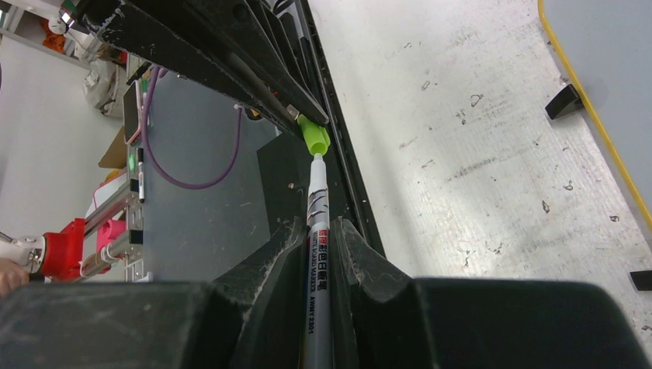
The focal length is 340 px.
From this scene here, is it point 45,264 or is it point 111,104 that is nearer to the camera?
point 45,264

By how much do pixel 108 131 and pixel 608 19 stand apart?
112.33 inches

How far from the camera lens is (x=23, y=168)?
200.1 cm

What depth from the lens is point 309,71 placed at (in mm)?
486

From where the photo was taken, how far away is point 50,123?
2184 millimetres

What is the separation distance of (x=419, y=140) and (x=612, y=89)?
0.166 metres

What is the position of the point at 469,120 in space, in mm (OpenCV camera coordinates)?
(143, -64, 335)

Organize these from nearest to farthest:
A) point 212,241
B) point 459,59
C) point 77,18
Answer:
1. point 77,18
2. point 459,59
3. point 212,241

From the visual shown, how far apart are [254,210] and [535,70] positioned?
0.390m

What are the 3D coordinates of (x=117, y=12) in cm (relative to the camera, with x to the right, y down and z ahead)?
(-8.3, -6.9, 13.2)

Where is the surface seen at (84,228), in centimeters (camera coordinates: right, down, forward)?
(-65.6, 11.8, 90.1)

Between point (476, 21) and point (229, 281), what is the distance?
37.9 centimetres

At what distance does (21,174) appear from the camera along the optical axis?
1.983 m

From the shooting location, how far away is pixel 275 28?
20.9cm

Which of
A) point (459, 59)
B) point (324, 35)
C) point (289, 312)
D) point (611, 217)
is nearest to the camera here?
point (289, 312)

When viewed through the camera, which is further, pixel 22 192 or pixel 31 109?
pixel 31 109

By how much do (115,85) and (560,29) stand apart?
2.673 meters

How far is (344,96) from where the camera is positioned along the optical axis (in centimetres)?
44.3

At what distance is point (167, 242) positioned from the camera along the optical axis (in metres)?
0.652

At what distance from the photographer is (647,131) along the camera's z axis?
0.211 meters

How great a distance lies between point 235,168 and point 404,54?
1.046 ft

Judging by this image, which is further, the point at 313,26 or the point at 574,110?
the point at 313,26

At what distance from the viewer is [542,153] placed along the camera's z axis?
290mm
